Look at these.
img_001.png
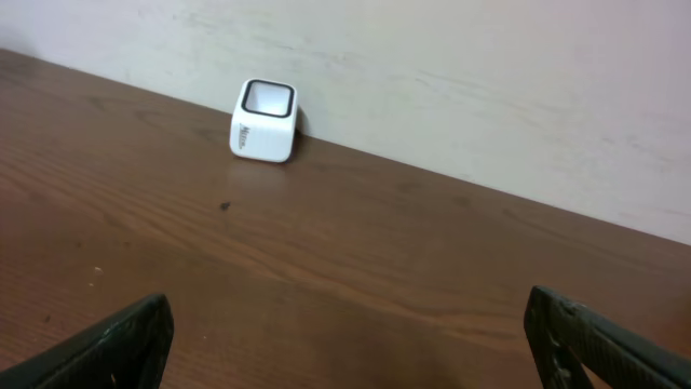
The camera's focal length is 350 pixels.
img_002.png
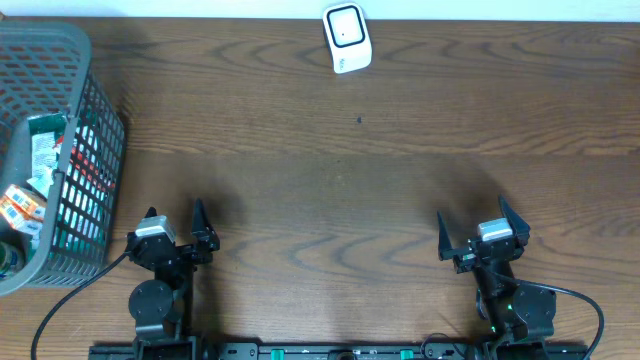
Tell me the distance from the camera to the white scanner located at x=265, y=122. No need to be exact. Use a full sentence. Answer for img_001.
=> From where the picture was taken, the white scanner located at x=265, y=122 is about 49 cm away.
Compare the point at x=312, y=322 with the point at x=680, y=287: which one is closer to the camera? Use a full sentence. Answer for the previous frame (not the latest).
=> When the point at x=312, y=322 and the point at x=680, y=287 are compared by distance to the camera, the closer is the point at x=312, y=322.
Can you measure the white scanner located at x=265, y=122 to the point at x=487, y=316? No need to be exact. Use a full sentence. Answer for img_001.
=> Between the white scanner located at x=265, y=122 and the point at x=487, y=316, the distance is 36 cm.
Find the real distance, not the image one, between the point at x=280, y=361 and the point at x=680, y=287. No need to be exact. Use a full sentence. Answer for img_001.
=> The actual distance between the point at x=280, y=361 and the point at x=680, y=287 is close to 53 cm.
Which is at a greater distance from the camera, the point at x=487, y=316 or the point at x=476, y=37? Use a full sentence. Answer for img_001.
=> Between the point at x=487, y=316 and the point at x=476, y=37, the object deeper in the scene is the point at x=476, y=37.
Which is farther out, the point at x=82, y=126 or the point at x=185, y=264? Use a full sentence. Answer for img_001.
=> Between the point at x=82, y=126 and the point at x=185, y=264, the greater distance from the camera belongs to the point at x=82, y=126.
